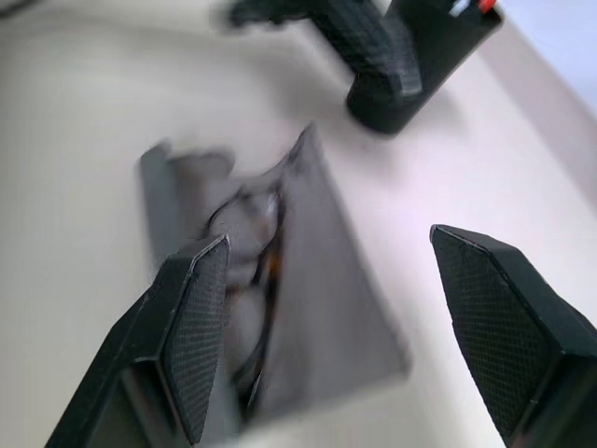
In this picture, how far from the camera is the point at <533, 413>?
0.062 m
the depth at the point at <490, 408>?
0.073 m
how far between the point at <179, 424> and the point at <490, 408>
0.060 m
